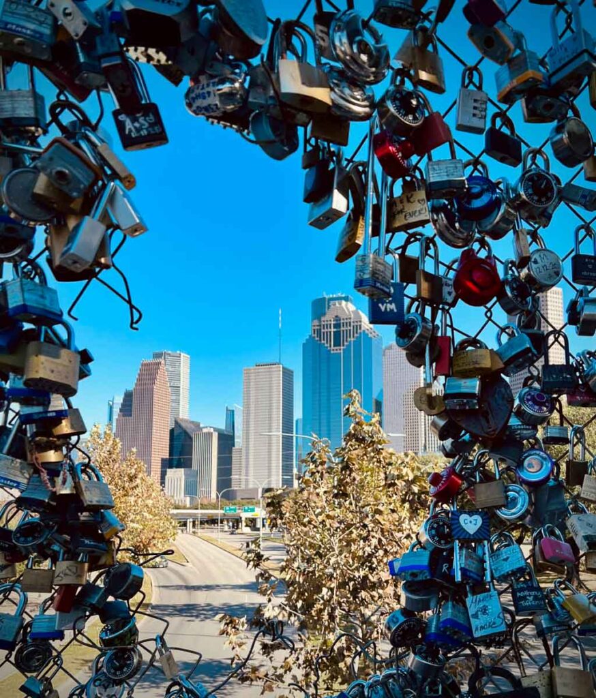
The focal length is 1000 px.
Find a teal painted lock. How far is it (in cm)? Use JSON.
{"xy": [515, 350], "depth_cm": 110.6}
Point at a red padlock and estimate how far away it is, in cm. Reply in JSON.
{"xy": [477, 275], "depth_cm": 113.7}
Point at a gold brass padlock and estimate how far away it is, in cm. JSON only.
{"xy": [52, 365], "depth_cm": 89.7}
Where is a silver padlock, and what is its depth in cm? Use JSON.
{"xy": [87, 234], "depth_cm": 84.7}
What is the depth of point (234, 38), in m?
0.892
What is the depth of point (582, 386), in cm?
123.0
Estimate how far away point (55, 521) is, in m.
1.042
